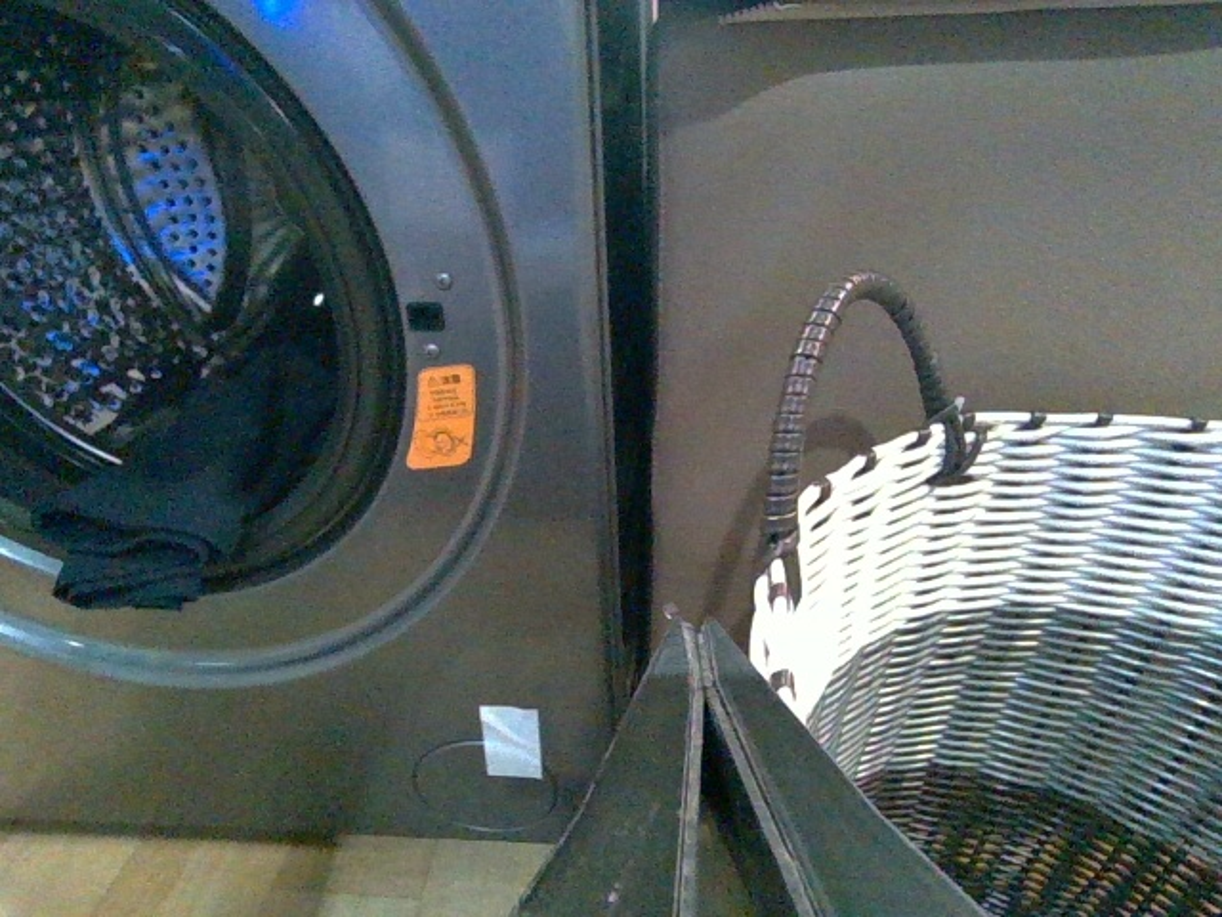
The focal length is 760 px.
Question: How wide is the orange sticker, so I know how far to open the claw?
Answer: 1.3 in

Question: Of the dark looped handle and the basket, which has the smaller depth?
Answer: the dark looped handle

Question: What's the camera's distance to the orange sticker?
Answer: 16.6 in

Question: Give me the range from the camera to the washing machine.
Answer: 20.2 in

